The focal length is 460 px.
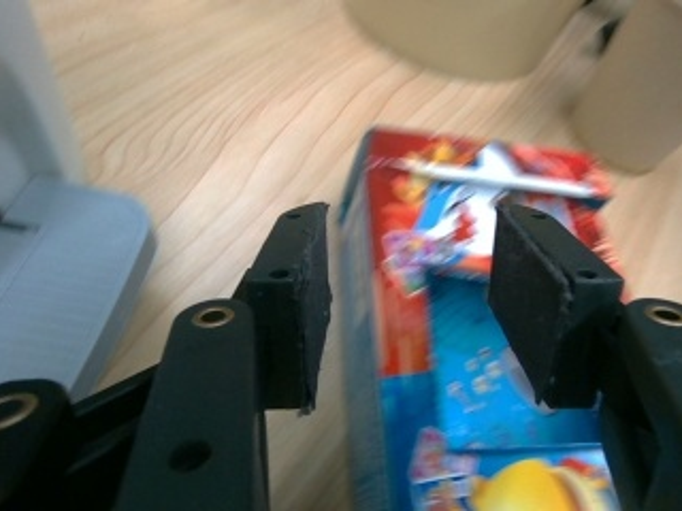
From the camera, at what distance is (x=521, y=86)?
261 millimetres

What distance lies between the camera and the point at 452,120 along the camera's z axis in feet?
0.763

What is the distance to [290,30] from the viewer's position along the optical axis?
0.252 m

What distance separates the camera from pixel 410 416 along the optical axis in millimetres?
105

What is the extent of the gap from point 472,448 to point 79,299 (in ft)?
0.341

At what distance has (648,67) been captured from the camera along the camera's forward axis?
191 millimetres

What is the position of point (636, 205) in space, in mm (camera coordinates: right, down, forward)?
(148, -25, 220)

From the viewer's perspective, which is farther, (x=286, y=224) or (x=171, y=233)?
(x=171, y=233)

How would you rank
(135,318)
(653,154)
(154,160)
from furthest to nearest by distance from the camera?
1. (653,154)
2. (154,160)
3. (135,318)

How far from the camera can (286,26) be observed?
254 millimetres

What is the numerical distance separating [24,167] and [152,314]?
0.054 m

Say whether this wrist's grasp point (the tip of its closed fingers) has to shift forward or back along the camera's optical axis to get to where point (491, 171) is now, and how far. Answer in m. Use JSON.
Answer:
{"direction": "forward", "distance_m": 0.039}

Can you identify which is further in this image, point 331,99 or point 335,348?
point 331,99

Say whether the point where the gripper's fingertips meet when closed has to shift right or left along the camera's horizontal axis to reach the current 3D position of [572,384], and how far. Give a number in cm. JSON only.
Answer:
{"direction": "right", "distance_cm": 2.2}

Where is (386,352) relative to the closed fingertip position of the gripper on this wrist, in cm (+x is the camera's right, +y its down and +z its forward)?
(-0.8, 2.1, 0.1)

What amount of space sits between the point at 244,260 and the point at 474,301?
0.082m

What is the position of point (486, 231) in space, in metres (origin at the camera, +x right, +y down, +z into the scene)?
(0.046, -0.008, 0.142)

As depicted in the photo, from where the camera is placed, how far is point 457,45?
0.780 feet

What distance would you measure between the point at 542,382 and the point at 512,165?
0.303 ft

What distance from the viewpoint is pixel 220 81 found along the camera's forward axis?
0.722ft

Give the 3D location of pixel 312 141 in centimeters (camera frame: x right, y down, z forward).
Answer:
(-1.2, -5.1, 20.8)

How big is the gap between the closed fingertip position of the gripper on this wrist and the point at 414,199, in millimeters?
36

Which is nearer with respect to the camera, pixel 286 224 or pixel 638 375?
pixel 638 375

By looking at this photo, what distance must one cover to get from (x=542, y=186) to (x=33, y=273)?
15.1 cm

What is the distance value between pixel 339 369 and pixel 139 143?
12.2 cm

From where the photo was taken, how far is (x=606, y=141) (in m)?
0.225

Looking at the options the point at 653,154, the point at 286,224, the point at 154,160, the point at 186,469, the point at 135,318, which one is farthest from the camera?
the point at 653,154
